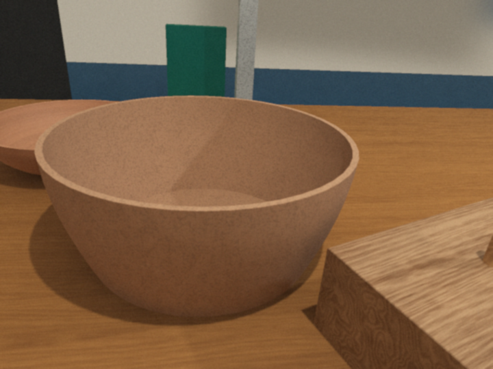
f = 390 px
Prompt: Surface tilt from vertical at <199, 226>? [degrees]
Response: 4

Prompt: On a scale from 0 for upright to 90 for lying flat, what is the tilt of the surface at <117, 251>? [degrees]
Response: 12

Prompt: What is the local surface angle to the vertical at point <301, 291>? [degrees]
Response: 90

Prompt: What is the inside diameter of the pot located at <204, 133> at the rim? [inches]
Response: 9.3

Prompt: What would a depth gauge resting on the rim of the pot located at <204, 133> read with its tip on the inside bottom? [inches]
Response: 3.9

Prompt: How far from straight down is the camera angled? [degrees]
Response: 63

